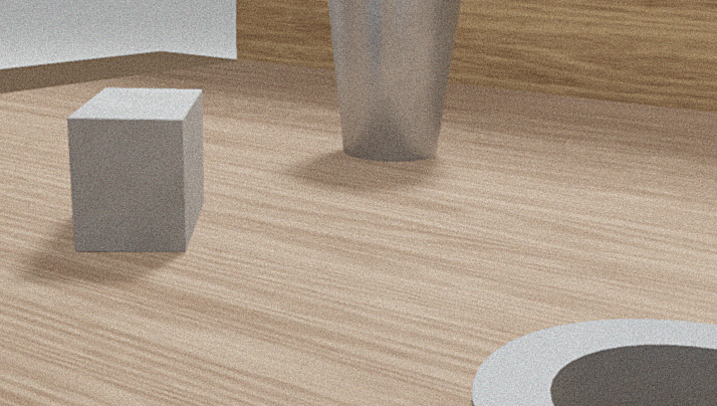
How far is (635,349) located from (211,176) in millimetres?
328

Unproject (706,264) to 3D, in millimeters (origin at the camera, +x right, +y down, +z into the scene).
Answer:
(148, 26, 423)

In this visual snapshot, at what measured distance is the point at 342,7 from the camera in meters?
0.58

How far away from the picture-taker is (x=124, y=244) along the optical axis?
0.42 metres

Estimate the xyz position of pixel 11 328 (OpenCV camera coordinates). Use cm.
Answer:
(-11.7, 4.2, 34.0)

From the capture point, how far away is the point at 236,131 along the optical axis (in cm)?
68.5

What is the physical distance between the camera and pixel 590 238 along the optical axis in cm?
45.7

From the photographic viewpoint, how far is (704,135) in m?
0.71

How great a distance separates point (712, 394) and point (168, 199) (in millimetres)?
233

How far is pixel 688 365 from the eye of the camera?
276mm

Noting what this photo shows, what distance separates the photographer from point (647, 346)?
27.5 cm

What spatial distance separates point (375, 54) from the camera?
1.907 ft

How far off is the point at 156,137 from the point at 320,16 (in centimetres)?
61.2

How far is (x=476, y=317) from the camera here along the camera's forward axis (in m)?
0.36

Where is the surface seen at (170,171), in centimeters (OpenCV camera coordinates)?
(-7.7, -1.3, 41.4)

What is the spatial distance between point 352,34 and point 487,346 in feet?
0.96

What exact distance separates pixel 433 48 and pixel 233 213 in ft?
0.57

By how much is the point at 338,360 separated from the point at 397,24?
0.30 meters
